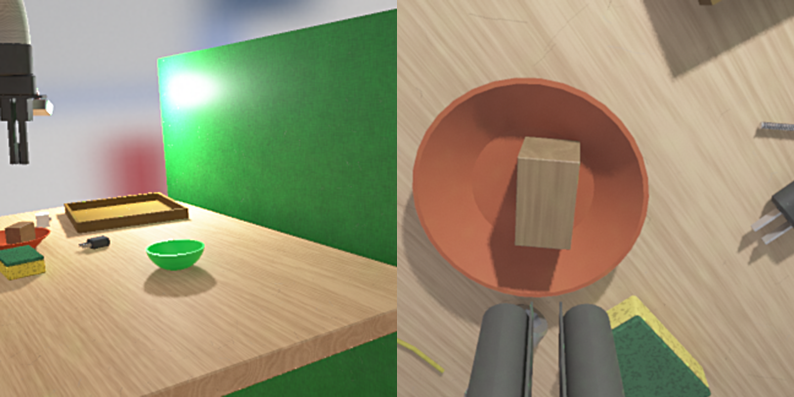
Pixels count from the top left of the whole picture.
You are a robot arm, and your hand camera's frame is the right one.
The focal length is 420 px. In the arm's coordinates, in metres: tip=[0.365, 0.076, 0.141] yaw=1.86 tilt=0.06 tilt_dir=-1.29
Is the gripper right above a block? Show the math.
Block: at (547, 192)
Spot straight below the gripper: (560, 179)
Error right in the picture ~ -0.007 m
Error up in the picture ~ -0.007 m
Picture right, in the arm's axes = (cos(yaw), sin(yaw)) = (cos(1.86), sin(1.86)) = (-0.285, 0.958)
Picture up, in the arm's axes = (-sin(yaw), cos(yaw)) = (-0.958, -0.285)
Move = error right * picture right + error up * picture up = -0.007 * (-0.285, 0.958) + (-0.007) * (-0.958, -0.285) = (0.009, -0.005) m
New position = tip + move = (0.365, 0.076) + (0.009, -0.005) = (0.374, 0.071) m
Length of the move = sqrt(0.009**2 + (-0.005)**2) = 0.010 m
Lined up (within 0.02 m)? 0.010 < 0.02, so yes
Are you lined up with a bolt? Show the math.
Bolt: at (788, 127)
Spot straight below the gripper: (560, 179)
Error right in the picture ~ 0.129 m
Error up in the picture ~ 0.019 m
Picture right, in the arm's axes = (cos(yaw), sin(yaw)) = (cos(1.86), sin(1.86)) = (-0.285, 0.958)
Picture up, in the arm's axes = (-sin(yaw), cos(yaw)) = (-0.958, -0.285)
Move = error right * picture right + error up * picture up = 0.129 * (-0.285, 0.958) + 0.019 * (-0.958, -0.285) = (-0.055, 0.118) m
New position = tip + move = (0.365, 0.076) + (-0.055, 0.118) = (0.310, 0.194) m
Length of the move = sqrt((-0.055)**2 + 0.118**2) = 0.130 m
Lined up (within 0.02 m)? 0.130 >= 0.02, so no
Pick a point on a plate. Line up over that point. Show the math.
Plate: at (485, 184)
Spot straight below the gripper: (560, 179)
Error right in the picture ~ -0.049 m
Error up in the picture ~ -0.020 m
Picture right, in the arm's axes = (cos(yaw), sin(yaw)) = (cos(1.86), sin(1.86)) = (-0.285, 0.958)
Picture up, in the arm's axes = (-sin(yaw), cos(yaw)) = (-0.958, -0.285)
Move = error right * picture right + error up * picture up = -0.049 * (-0.285, 0.958) + (-0.020) * (-0.958, -0.285) = (0.033, -0.041) m
New position = tip + move = (0.365, 0.076) + (0.033, -0.041) = (0.398, 0.035) m
Length of the move = sqrt(0.033**2 + (-0.041)**2) = 0.053 m
Lined up already (within 0.02 m)? 0.053 >= 0.02, so no
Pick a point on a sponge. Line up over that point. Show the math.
Sponge: at (653, 365)
Spot straight below the gripper: (560, 179)
Error right in the picture ~ 0.068 m
Error up in the picture ~ -0.146 m
Picture right, in the arm's axes = (cos(yaw), sin(yaw)) = (cos(1.86), sin(1.86)) = (-0.285, 0.958)
Picture up, in the arm's axes = (-sin(yaw), cos(yaw)) = (-0.958, -0.285)
Move = error right * picture right + error up * picture up = 0.068 * (-0.285, 0.958) + (-0.146) * (-0.958, -0.285) = (0.120, 0.107) m
New position = tip + move = (0.365, 0.076) + (0.120, 0.107) = (0.485, 0.183) m
Length of the move = sqrt(0.120**2 + 0.107**2) = 0.161 m
Lined up already (within 0.02 m)? 0.161 >= 0.02, so no
